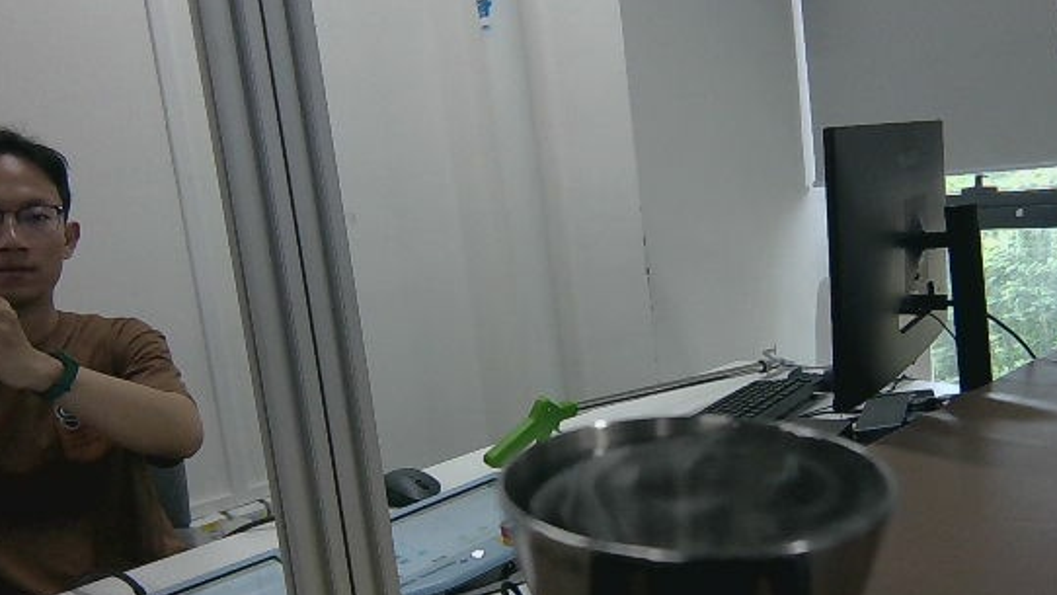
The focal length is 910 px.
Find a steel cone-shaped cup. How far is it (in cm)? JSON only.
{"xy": [755, 506], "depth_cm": 12.7}
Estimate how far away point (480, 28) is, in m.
2.63
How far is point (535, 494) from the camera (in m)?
0.12
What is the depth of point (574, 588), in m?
0.10
